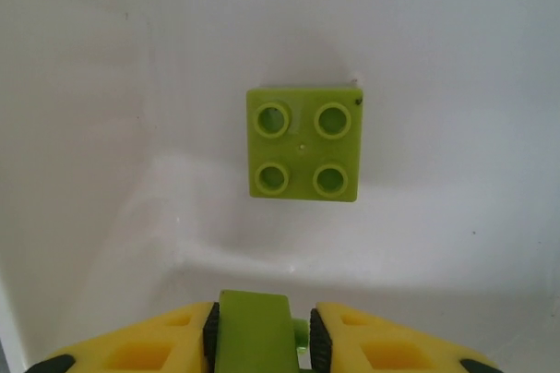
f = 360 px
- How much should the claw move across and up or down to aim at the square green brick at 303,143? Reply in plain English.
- Getting the TCP in line with the square green brick at 303,143 takes 0.4 in right and 1.5 in up.
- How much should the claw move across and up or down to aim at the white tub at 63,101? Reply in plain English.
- Getting the TCP in line with the white tub at 63,101 takes 2.0 in left and 2.0 in up.
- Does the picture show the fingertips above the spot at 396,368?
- Yes.
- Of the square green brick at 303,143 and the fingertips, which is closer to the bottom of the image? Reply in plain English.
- The fingertips are closer to the bottom edge than the square green brick at 303,143.
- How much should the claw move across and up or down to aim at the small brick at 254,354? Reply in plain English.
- Getting the TCP in line with the small brick at 254,354 takes 0.1 in left and 0.0 in down.
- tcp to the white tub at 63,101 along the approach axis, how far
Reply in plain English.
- For the fingertips to be even with the white tub at 63,101, the arm must advance 0.8 in.
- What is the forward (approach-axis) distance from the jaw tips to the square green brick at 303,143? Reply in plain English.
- Along where the gripper points, the separation between its tips and the square green brick at 303,143 is 1.0 in.
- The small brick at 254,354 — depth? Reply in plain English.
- The small brick at 254,354 has a depth from the camera of 3.4 in.
